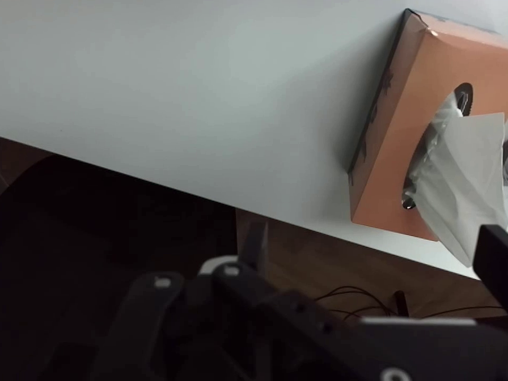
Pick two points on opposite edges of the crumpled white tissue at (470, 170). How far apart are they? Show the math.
Real size ≈ 14.0 cm
Edge pixels: (437, 238), (499, 113)
Apparent size = √((499 - 437)² + (238 - 113)²) = 140 px
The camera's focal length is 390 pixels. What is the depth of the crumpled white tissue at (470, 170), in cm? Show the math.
Depth = focal length · real size / apparent size = 390 · 14.0 / 140 = 39.0 cm
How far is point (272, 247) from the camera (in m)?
1.71
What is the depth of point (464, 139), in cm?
37.0
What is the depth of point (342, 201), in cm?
62.2
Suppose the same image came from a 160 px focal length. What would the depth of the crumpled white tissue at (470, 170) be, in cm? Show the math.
Depth = focal length · real size / apparent size = 160 · 14.0 / 140 = 16.0 cm
